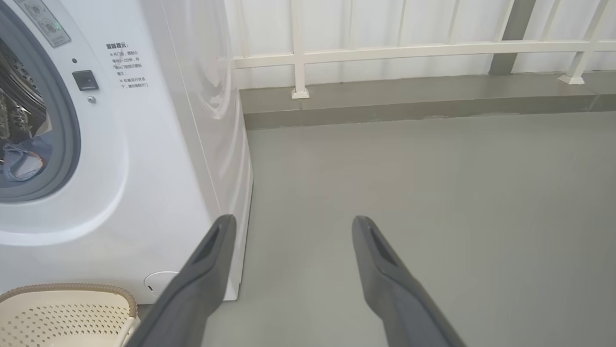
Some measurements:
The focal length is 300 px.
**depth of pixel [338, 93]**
About 131.2cm.

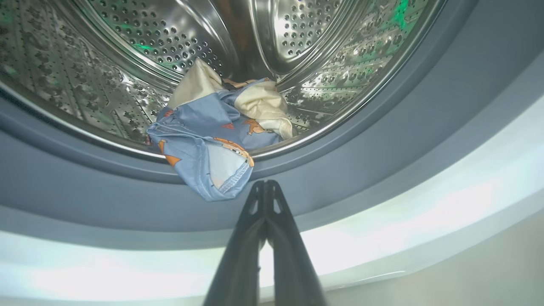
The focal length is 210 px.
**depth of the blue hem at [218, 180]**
About 18.7cm.

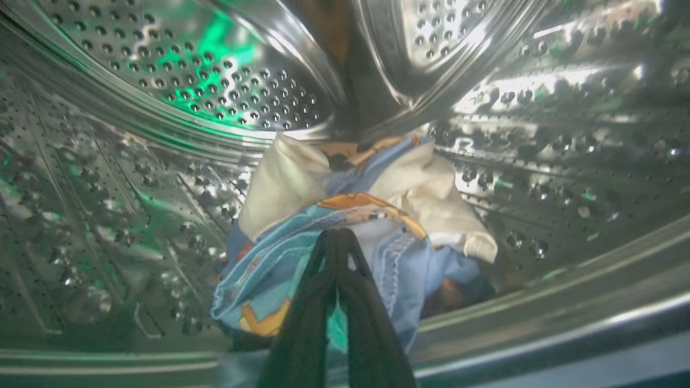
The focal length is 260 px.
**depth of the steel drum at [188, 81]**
About 28.0cm.

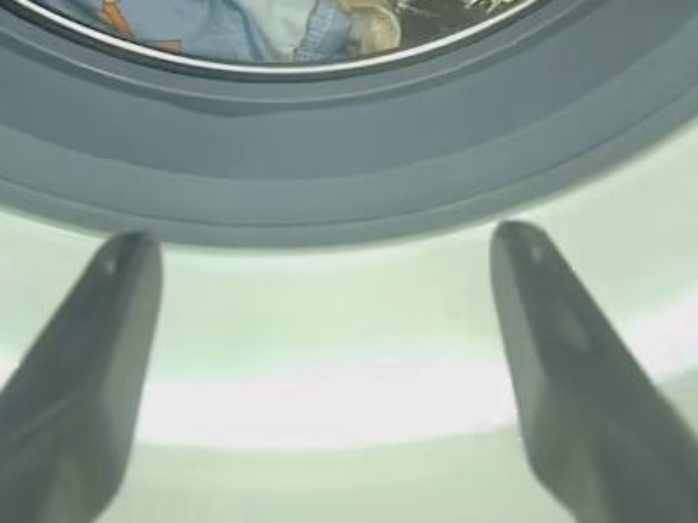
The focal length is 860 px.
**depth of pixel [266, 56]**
About 33.8cm.

